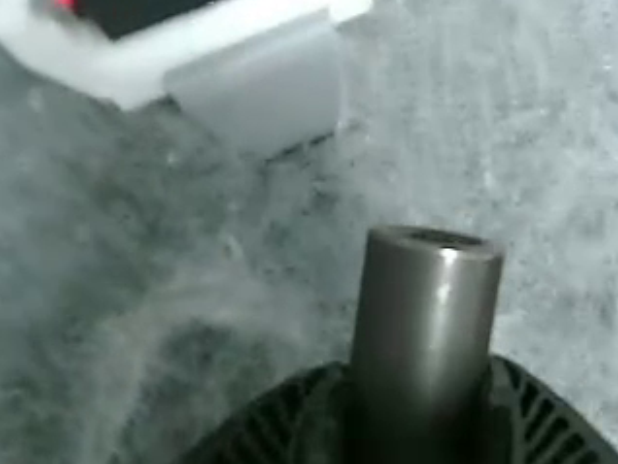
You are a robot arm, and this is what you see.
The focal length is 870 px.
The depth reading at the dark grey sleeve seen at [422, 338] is 124 millimeters.
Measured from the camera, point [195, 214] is 180 millimeters away.
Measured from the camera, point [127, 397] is 165 millimeters away.
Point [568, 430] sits 111 millimeters from the camera.
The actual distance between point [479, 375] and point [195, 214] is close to 75 millimeters.
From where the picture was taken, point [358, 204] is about 183 millimeters away.
